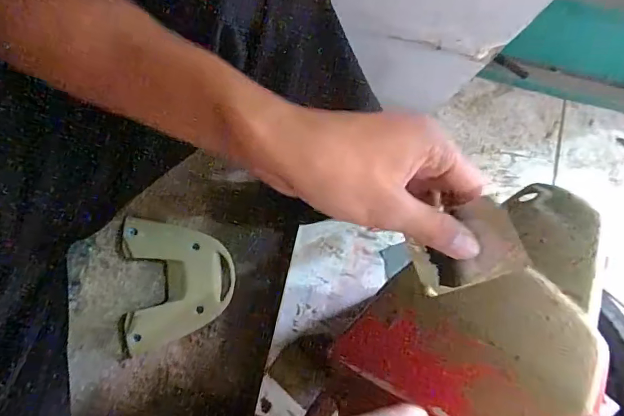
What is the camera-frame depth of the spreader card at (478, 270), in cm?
25.6
